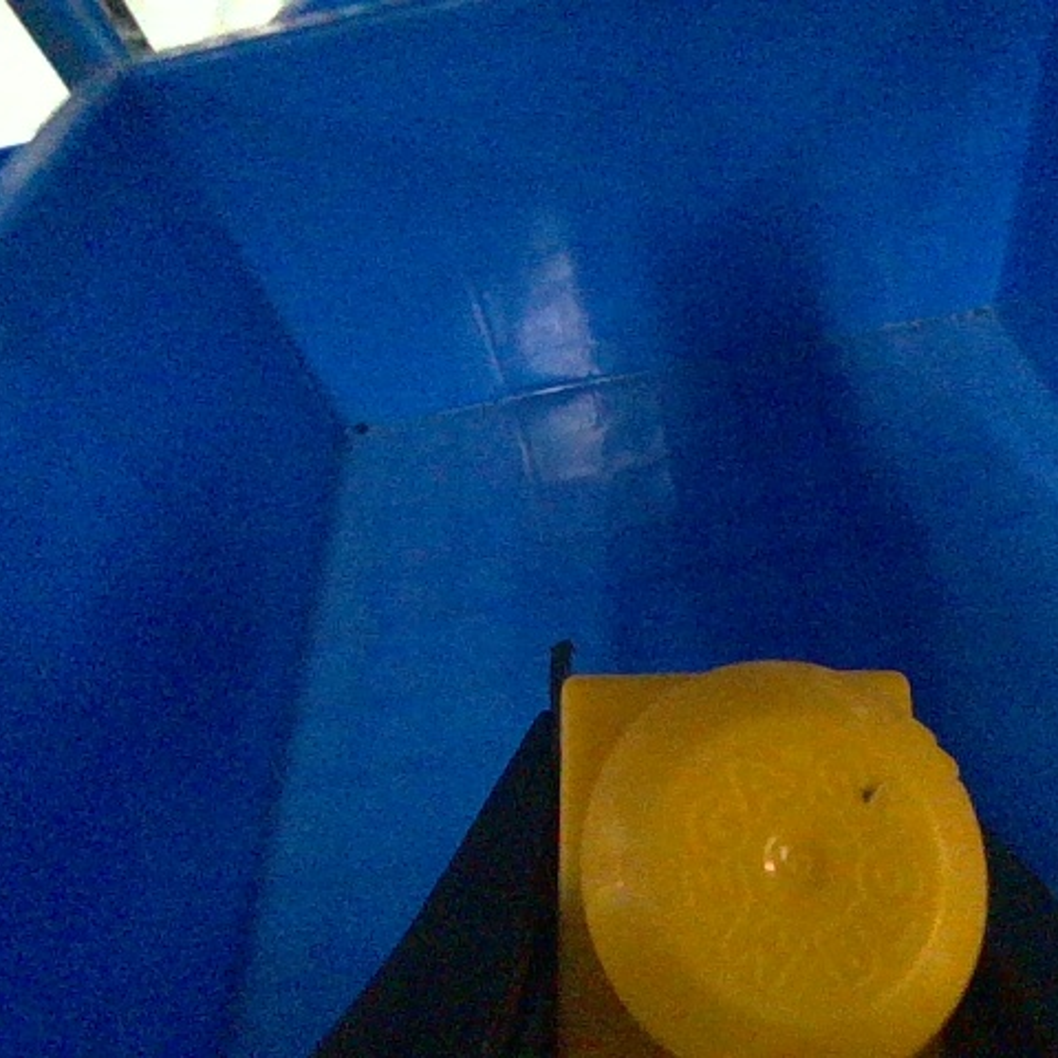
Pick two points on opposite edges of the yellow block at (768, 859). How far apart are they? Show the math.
Real size ≈ 3.2 cm
Edges: (561, 861), (985, 858)
Size in pixels = √((985 - 561)² + (861 - 858)²) = 424 px
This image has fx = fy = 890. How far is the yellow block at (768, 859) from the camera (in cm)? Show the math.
Distance = focal length × real size / size in pixels = 890 × 3.2 / 424 = 6.7 cm
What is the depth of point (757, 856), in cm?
6.3
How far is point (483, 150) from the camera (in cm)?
33.9
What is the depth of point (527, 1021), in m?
0.068
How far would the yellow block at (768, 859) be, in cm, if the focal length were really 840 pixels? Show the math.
Distance = focal length × real size / size in pixels = 840 × 3.2 / 424 = 6.3 cm
